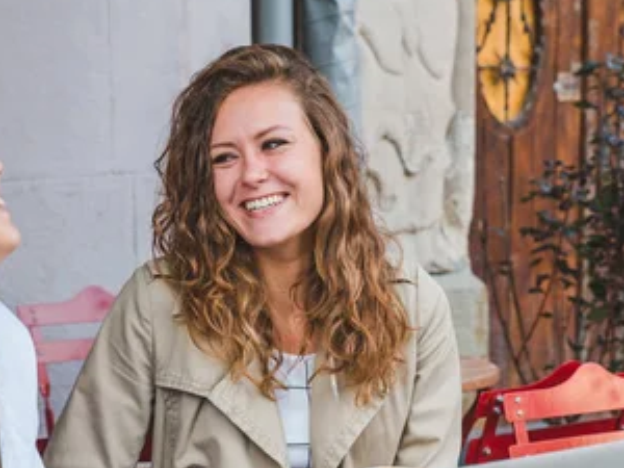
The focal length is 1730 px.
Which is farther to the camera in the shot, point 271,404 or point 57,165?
point 57,165

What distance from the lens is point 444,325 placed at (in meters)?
3.07

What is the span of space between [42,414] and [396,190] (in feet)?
5.87

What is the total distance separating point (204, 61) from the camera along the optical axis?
4973 mm

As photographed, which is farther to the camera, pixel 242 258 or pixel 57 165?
pixel 57 165

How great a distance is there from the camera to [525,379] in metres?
6.71

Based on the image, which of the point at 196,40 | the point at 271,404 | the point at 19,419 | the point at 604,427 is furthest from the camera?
the point at 196,40

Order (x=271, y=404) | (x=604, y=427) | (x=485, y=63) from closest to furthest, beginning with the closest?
(x=271, y=404) < (x=604, y=427) < (x=485, y=63)

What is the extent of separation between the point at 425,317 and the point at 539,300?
3889mm

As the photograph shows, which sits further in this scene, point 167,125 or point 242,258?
point 167,125

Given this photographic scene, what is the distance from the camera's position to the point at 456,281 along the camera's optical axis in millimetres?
5992

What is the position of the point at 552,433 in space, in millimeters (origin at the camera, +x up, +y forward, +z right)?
(-455, 3934, 547)

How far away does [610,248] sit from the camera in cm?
567

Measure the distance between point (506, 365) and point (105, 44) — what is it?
103 inches

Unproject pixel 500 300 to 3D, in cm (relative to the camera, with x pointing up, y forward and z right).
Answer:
(-26, 676, 74)

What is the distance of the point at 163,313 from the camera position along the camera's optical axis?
297 cm

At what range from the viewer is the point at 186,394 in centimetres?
292

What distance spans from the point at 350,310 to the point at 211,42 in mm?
2183

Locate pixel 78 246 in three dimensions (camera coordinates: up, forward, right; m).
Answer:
(-0.03, 4.73, -0.64)

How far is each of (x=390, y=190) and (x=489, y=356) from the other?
1.18 meters

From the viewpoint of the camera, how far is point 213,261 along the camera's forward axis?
3028 millimetres

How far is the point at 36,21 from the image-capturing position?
4600 millimetres

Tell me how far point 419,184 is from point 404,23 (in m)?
0.54
